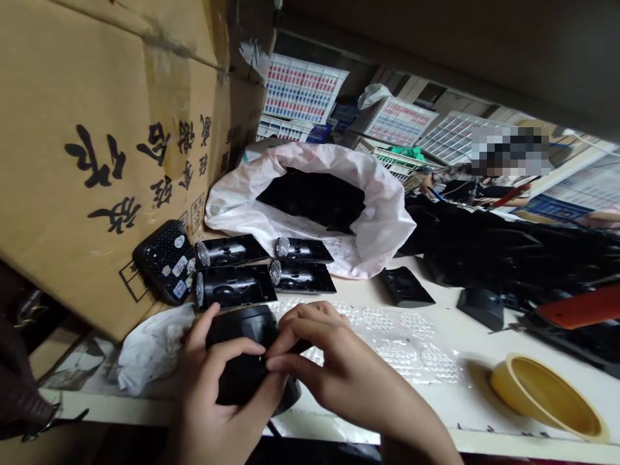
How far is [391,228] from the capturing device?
0.433 meters

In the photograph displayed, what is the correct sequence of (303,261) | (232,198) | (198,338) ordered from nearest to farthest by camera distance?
(198,338) → (232,198) → (303,261)

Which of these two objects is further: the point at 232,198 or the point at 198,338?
the point at 232,198

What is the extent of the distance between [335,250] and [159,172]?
16.12 inches

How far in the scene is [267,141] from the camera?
43.0 cm

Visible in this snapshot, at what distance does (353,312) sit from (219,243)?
0.940 feet

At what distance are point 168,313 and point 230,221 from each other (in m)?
0.225

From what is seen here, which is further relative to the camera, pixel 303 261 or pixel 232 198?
pixel 303 261

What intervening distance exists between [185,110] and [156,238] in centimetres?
16.0

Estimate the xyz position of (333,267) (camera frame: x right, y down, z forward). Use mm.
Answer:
(47, 99, 462)

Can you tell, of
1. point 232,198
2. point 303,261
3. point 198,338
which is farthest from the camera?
point 303,261

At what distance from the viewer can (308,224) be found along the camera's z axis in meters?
0.577

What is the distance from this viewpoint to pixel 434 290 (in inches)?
21.34

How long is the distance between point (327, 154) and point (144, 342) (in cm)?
41.3

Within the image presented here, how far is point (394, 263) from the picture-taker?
60.0 centimetres

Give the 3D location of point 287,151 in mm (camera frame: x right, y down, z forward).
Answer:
(-37, -173, 322)

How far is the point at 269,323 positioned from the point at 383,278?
31.3 cm

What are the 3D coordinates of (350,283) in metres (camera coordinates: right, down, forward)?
(0.078, 0.139, 0.442)

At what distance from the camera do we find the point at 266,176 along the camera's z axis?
345 millimetres

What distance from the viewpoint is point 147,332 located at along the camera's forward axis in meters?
0.208

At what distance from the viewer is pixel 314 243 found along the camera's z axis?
472 mm

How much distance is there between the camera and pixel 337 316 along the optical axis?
0.219 metres
